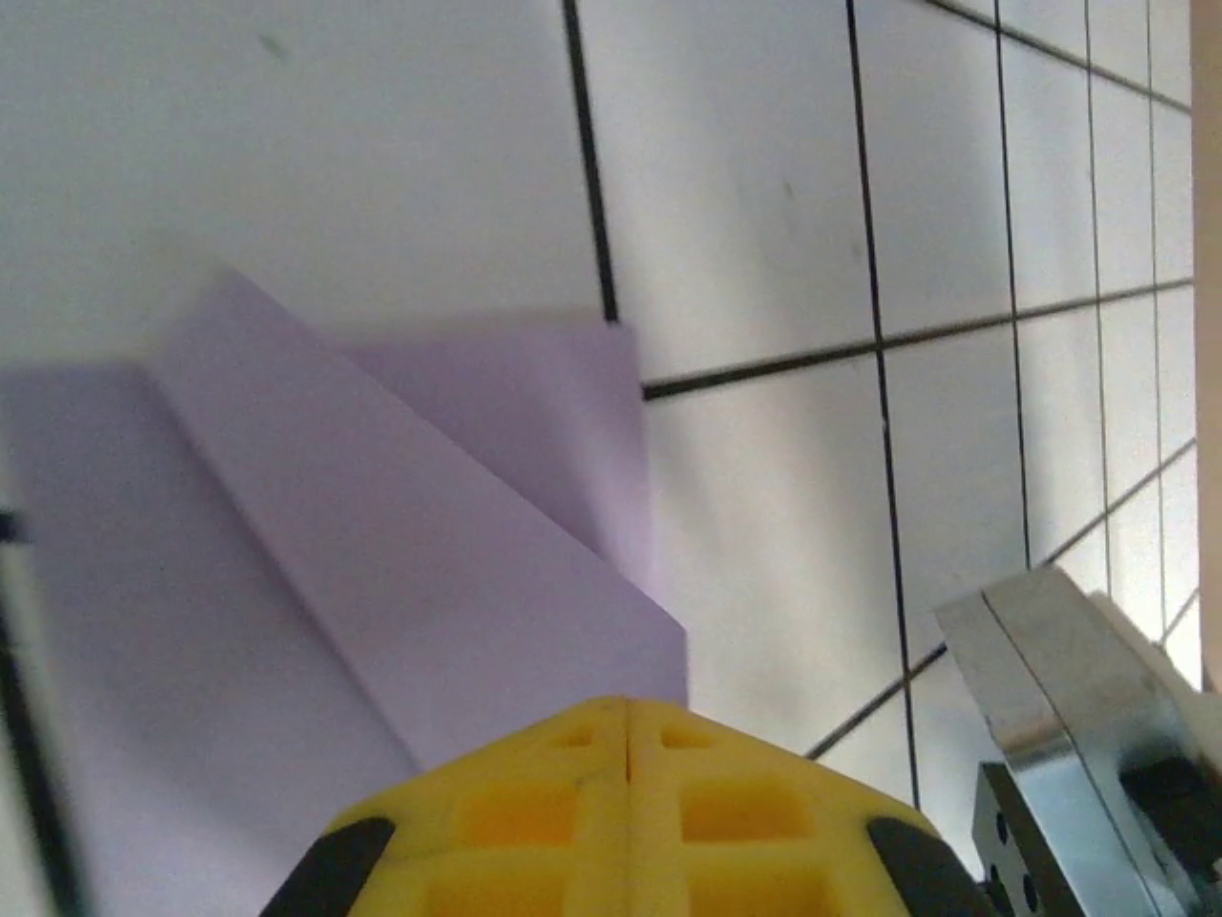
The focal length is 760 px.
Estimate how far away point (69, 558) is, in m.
0.088
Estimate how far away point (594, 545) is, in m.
0.143
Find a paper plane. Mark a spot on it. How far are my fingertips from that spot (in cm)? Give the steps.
Where the fingertips would meet: at (618, 738), depth: about 9.4 cm
Paper plane: at (384, 575), depth: about 11.5 cm
Forward = object depth - fingertip depth = 11.5 - 9.4 = 2.1 cm
Right of the fingertips: about -3.5 cm
Down from the fingertips: about -1.7 cm
Straight-line distance = sqrt(forward^2 + right^2 + down^2) = sqrt(2.1^2 + (-3.5)^2 + (-1.7)^2) = 4.4 cm
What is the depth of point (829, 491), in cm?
19.6
